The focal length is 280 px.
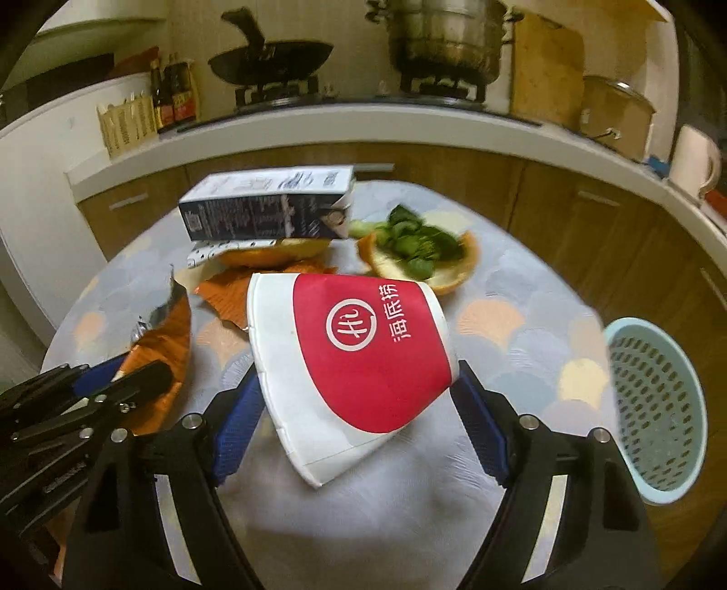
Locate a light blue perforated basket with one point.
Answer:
[654,408]

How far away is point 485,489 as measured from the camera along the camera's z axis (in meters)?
0.12

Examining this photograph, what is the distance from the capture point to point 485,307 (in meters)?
0.21

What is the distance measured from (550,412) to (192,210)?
0.29 metres

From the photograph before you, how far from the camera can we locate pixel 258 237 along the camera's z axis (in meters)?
0.19

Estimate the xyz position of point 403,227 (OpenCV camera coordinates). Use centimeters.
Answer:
(3.2, -5.5, 21.9)

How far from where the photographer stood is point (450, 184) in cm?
42.3

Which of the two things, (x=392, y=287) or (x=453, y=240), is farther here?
(x=453, y=240)

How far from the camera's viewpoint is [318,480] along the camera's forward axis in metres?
0.10

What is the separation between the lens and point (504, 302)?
21.0cm

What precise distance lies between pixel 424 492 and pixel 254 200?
0.21 metres

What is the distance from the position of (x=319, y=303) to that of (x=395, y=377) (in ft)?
0.13

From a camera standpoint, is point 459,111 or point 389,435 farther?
point 459,111

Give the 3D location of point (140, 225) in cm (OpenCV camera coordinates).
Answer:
(-49.5, -15.7, 46.2)

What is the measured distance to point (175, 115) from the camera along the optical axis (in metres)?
0.61

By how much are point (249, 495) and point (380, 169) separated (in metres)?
0.43

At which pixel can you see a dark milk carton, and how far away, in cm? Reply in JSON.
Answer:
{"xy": [268, 209], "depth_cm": 18.0}

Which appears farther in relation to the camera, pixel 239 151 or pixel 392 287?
pixel 239 151

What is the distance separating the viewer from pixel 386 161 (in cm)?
39.9
